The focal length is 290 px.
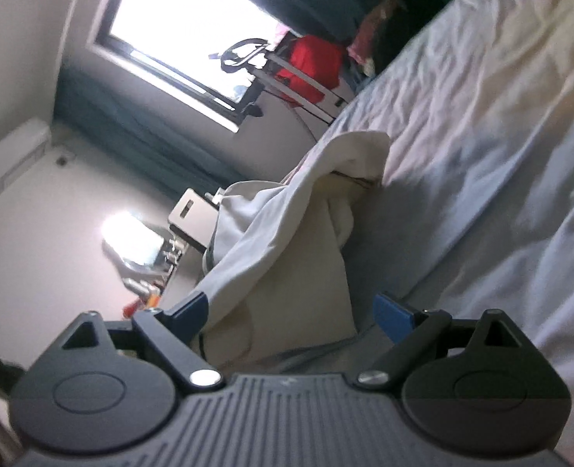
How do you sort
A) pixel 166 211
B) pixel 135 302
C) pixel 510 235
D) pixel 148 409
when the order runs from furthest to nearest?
pixel 166 211, pixel 135 302, pixel 510 235, pixel 148 409

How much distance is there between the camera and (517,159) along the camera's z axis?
0.180m

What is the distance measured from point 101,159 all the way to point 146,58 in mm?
884

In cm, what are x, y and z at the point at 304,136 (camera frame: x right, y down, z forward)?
(10.7, -61.2, 174.0)

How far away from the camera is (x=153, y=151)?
1.881 meters

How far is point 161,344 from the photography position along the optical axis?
7.1cm

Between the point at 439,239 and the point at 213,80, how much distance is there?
6.296 ft

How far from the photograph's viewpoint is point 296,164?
74.59 inches

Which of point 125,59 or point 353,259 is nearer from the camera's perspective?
point 353,259

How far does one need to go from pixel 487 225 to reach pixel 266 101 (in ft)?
5.543

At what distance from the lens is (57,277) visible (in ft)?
4.289

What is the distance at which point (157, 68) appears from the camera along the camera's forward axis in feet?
5.351

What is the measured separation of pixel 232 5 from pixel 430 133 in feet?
5.402

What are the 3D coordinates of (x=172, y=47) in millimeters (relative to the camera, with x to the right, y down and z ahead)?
(-779, -1256, 1539)

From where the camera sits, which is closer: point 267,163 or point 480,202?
point 480,202

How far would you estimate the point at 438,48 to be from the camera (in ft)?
1.257

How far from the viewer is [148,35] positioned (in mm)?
1471
